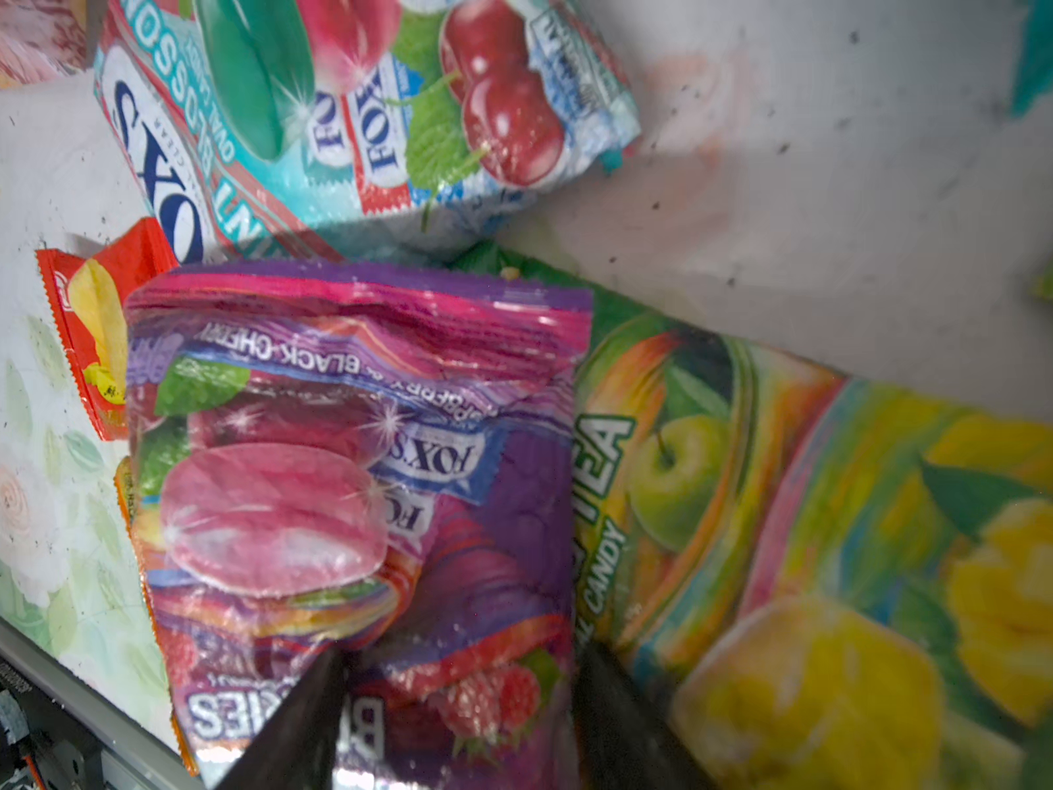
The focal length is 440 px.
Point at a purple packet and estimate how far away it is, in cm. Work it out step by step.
Pixel: (355, 445)
Opposite edges: (137, 520), (571, 534)
Size in the image = √((571 - 137)² + (534 - 520)²) = 434 px
Actual size ≈ 8.4 cm
Distance from the camera = focal length × actual size / size in the image = 440 × 8.4 / 434 = 8.5 cm
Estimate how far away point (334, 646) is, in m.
0.078
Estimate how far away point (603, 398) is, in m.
0.089
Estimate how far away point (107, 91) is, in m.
0.142
